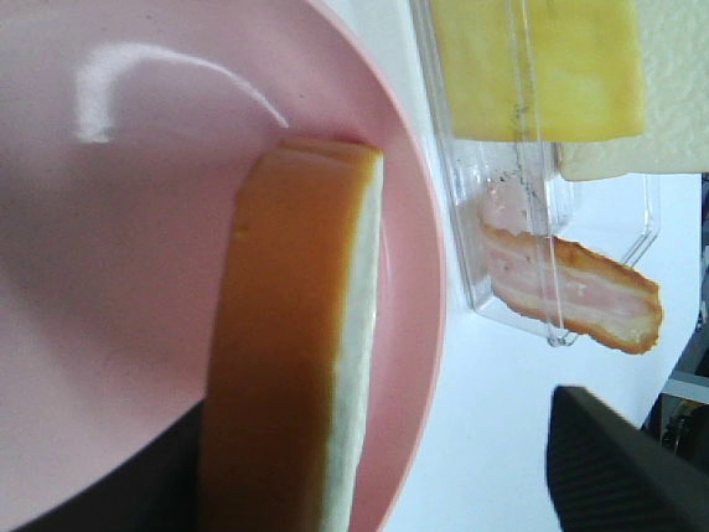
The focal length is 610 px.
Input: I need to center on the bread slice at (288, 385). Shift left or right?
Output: Left
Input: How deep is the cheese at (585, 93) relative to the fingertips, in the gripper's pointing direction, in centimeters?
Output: 12.3 cm
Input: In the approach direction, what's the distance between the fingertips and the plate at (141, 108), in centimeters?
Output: 6.5 cm
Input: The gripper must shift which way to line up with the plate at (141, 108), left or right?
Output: Left
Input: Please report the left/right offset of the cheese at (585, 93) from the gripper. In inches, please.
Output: Right by 2.7 in
